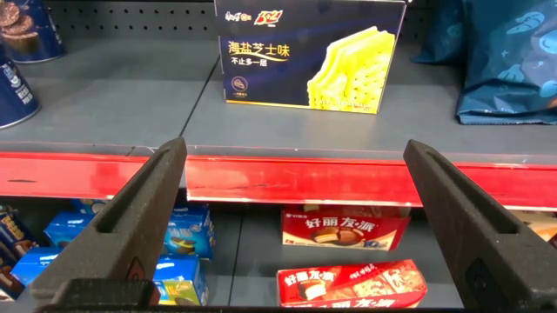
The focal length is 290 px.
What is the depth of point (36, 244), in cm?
57.9
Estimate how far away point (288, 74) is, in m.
0.31
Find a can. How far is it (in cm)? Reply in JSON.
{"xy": [31, 40], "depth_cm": 38.5}
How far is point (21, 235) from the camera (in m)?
0.56
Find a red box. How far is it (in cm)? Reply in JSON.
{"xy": [379, 285], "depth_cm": 47.1}
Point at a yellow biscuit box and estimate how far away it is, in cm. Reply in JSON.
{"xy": [308, 48], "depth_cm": 30.0}
